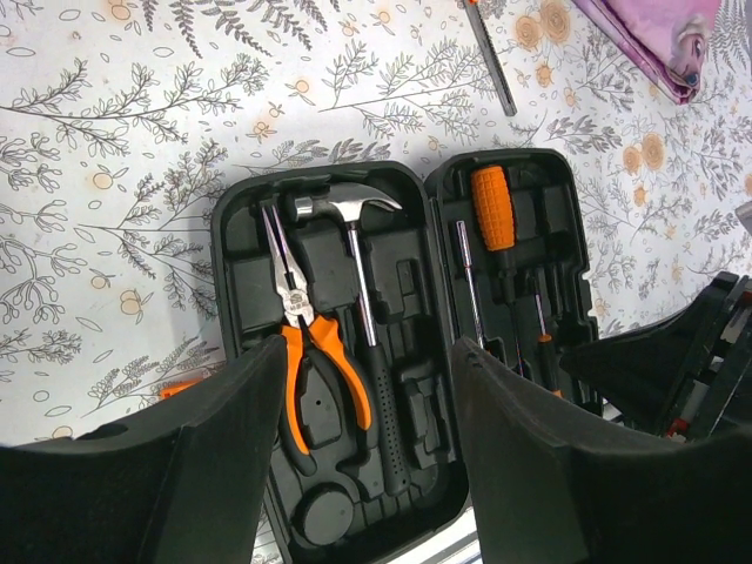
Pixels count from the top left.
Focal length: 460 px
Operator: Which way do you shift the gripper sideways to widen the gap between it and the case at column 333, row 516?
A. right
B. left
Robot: A
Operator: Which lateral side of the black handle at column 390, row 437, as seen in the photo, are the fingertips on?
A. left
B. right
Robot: A
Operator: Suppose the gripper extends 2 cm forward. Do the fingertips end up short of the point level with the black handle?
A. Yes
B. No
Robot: A
